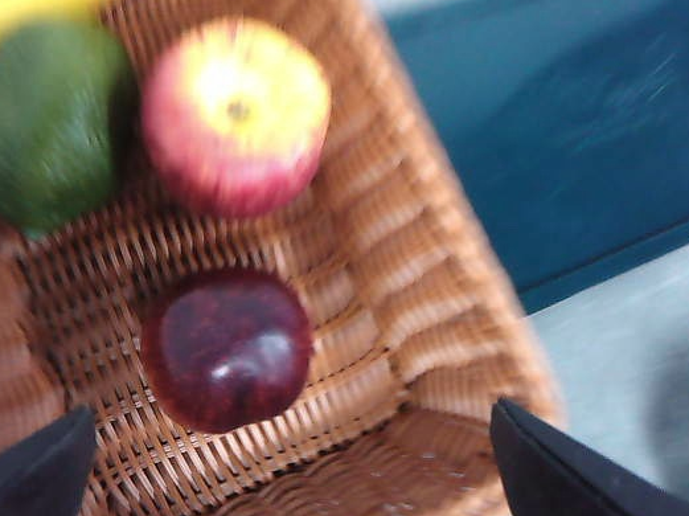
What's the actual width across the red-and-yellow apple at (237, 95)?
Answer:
6.6 cm
